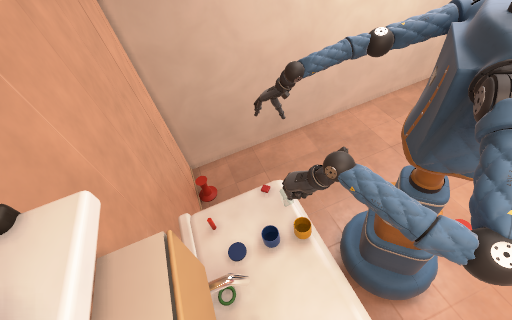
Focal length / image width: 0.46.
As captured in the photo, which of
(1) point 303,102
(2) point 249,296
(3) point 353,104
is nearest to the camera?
(2) point 249,296

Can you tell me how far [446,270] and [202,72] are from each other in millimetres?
2210

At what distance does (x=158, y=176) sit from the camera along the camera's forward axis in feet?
4.129

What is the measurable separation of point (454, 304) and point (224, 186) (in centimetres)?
184.1

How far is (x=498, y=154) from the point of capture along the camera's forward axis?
1.479 feet

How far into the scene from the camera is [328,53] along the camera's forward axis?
826 millimetres

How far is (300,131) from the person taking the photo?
105.72 inches

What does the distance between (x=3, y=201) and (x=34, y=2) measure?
66.7cm

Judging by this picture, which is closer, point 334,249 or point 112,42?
point 112,42

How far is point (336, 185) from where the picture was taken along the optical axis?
7.038 ft

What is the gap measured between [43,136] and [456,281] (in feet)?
7.074

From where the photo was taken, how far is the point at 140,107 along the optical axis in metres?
1.454

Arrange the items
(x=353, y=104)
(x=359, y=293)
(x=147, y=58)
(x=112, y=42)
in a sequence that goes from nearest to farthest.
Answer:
(x=112, y=42) < (x=359, y=293) < (x=147, y=58) < (x=353, y=104)

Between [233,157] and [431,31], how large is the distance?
2010 millimetres

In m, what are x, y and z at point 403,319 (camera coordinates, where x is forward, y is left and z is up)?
(1.448, -0.880, -0.951)

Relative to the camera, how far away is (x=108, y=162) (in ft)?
2.523

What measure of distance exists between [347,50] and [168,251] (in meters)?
0.817

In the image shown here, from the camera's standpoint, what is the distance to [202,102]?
2.095 metres

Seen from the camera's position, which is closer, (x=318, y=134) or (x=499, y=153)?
(x=499, y=153)

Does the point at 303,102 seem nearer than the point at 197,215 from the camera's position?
No

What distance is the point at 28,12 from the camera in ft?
2.139

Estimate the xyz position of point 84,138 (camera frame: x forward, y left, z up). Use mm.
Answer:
(682, 482, 60)

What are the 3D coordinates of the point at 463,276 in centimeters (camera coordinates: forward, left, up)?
(154.3, -131.9, -74.1)
